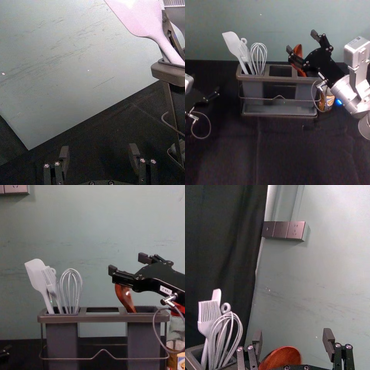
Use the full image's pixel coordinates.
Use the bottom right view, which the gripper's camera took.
is the camera less than 1 m away from the small switch panel at 282,230
(yes/no) -> Yes
Estimate depth: the spot at pixel 281,309. Answer in a sentence. -> The spot at pixel 281,309 sits about 0.808 m away.
Range to the black curtain at 209,243? Answer in a sentence. -> It's roughly 0.748 m from the lens.
please estimate depth for the spot at pixel 297,317
Tell me briefly. -> Roughly 0.753 m.
What is the depth value of the spot at pixel 306,231? Tell me briefly. -> 0.730 m or so.
Estimate the camera's range to the spot at pixel 219,200. Answer in a sentence. -> It's roughly 0.724 m from the lens.
Judging from the image, how far is the spot at pixel 219,221 from the black curtain at 209,243? Answer in a sentence. -> It comes to 0.115 m.
